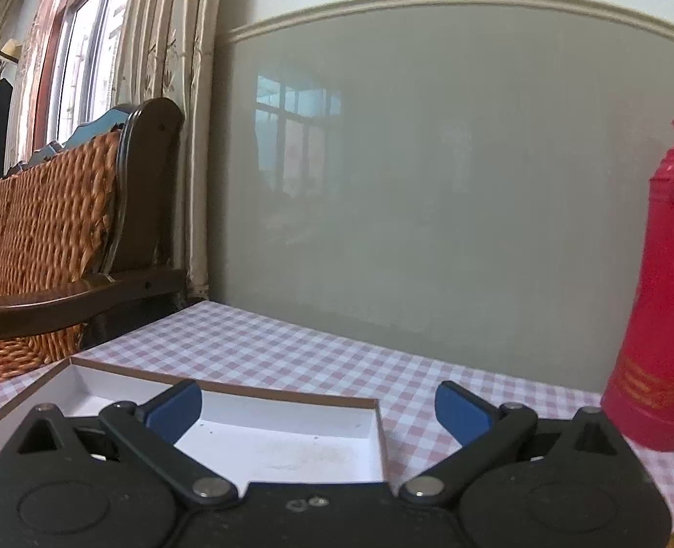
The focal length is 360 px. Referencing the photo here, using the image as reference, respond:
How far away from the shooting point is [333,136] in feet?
1.80

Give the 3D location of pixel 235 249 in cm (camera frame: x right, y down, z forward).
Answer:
(-19.6, -4.9, 68.2)

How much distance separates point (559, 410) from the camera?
1.158ft

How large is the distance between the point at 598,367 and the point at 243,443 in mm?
477

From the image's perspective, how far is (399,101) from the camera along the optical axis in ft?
1.61

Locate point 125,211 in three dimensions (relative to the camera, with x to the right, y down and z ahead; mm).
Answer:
(-372, -117, 555)

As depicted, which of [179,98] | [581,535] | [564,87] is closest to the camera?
[581,535]

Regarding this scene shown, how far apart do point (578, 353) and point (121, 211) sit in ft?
2.53

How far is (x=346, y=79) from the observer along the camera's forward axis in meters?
0.52

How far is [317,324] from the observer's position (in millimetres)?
619

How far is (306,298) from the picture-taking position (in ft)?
2.04

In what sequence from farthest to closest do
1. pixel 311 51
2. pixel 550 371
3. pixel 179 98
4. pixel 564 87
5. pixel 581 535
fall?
pixel 179 98, pixel 311 51, pixel 550 371, pixel 564 87, pixel 581 535

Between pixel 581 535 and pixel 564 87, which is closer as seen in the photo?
pixel 581 535

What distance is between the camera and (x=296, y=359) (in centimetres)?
46.8

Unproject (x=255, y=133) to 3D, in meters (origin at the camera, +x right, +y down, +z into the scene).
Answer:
(-0.145, -0.258, 0.617)

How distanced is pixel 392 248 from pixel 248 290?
0.30 metres

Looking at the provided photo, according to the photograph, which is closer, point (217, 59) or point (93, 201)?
point (93, 201)

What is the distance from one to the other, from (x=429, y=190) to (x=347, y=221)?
139 millimetres

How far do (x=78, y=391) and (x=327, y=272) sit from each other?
41.3 centimetres

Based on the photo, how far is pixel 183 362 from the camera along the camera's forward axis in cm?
42.9

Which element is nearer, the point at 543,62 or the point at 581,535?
the point at 581,535

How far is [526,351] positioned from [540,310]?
0.06 m

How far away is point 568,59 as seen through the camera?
36.0 centimetres
